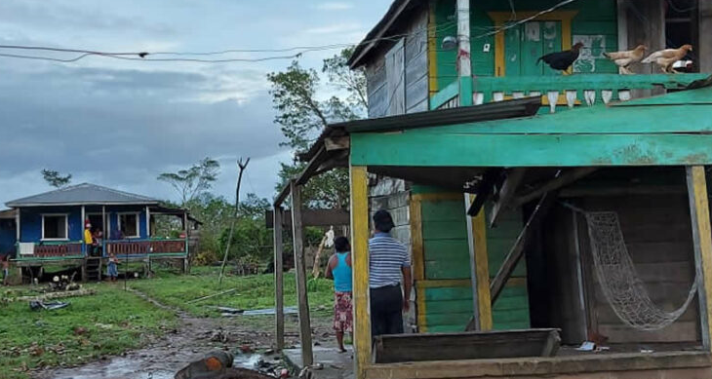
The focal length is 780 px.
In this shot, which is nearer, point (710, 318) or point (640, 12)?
point (710, 318)

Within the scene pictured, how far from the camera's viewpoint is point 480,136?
19.5 ft

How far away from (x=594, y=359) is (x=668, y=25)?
6.64 meters

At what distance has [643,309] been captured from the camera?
27.4 feet

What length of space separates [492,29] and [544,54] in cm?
78

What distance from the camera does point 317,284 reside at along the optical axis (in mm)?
22400

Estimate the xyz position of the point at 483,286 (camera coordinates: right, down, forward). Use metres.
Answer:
(1.31, 1.01, 8.03)

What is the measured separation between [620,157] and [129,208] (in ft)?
96.8

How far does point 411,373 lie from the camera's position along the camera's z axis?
565 centimetres

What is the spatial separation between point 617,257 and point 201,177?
41.7 metres

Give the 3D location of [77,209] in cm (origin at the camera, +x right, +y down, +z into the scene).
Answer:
(-1187, 87, 3265)

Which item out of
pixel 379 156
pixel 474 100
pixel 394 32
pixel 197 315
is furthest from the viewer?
pixel 197 315

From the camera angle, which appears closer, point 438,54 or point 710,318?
point 710,318

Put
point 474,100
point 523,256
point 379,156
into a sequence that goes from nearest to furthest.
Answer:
point 379,156
point 474,100
point 523,256

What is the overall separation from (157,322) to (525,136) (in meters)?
10.7

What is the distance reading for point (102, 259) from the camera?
29.9 metres

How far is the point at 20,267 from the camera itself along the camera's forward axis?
29.4 metres

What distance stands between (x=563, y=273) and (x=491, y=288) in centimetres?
214

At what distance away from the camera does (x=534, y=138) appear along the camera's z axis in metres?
5.99

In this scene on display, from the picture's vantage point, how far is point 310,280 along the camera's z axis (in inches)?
936

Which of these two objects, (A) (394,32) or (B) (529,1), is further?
(A) (394,32)

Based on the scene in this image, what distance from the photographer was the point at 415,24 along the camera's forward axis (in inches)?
425

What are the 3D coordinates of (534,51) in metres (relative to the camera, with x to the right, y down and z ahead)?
(2.29, -1.78, 10.13)
